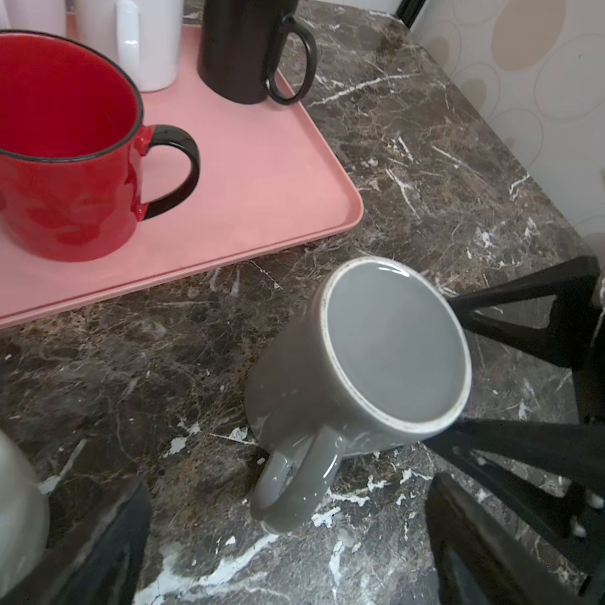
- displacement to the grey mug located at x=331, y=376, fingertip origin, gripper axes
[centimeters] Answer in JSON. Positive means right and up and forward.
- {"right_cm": 1.7, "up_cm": 0.8, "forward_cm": 3.8}
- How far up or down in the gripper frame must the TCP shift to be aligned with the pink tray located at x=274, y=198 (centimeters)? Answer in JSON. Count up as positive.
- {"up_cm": 2.7}
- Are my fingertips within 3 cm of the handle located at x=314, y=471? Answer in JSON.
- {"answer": false}
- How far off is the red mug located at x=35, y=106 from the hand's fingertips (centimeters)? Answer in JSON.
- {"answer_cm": 23.7}
